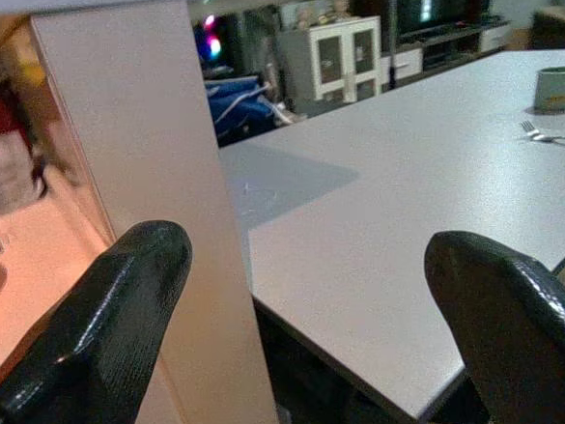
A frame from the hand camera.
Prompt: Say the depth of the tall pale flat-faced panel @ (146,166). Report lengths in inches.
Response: That's 10.1 in.

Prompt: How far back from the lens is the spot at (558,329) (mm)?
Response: Roughly 62 mm from the viewpoint.

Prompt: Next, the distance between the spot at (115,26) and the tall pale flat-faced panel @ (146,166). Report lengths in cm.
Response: Straight line: 8.4 cm.

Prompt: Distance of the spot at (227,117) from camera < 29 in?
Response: no

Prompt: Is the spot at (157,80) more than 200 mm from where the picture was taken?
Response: yes

